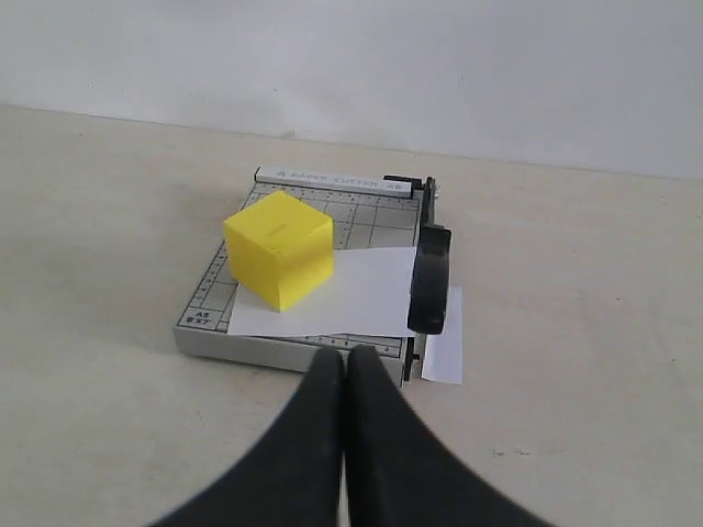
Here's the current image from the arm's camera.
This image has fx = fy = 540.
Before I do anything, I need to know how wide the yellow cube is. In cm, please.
Approximately 9.3 cm.
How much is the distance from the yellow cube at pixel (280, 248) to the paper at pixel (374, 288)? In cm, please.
Best guess: 9.4 cm.
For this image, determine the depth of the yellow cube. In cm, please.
It's about 39.4 cm away.
